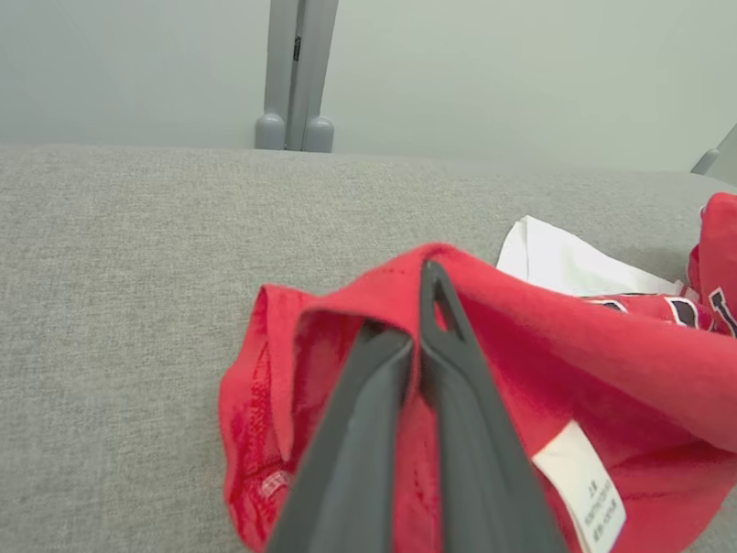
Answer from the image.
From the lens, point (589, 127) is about 80 cm away.
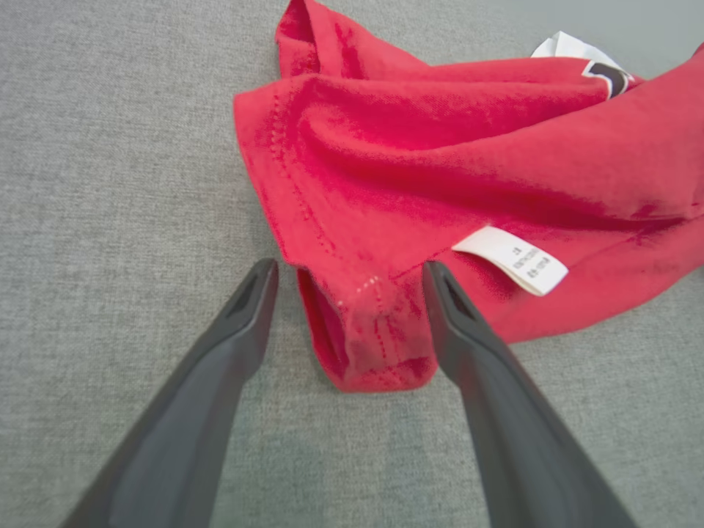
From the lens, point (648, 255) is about 17 cm away.
